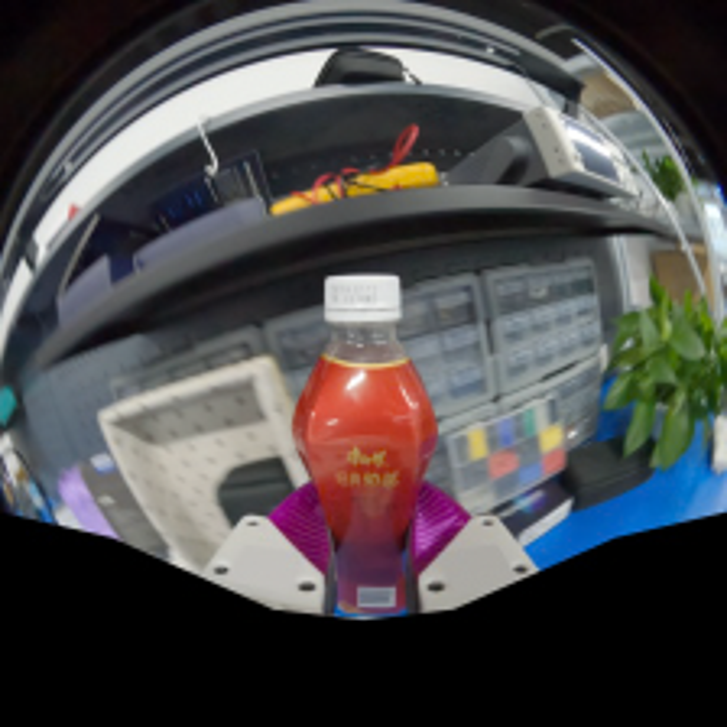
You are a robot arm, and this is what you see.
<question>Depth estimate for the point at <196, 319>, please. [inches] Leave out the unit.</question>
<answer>18.3</answer>
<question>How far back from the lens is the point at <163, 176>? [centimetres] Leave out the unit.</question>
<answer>27.9</answer>
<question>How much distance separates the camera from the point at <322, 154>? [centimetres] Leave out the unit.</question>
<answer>41.5</answer>
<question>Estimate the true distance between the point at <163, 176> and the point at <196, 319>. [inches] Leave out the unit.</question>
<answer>11.1</answer>
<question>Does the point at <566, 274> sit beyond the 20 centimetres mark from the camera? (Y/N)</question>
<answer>Y</answer>
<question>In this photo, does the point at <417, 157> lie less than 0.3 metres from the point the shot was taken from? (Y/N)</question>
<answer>N</answer>
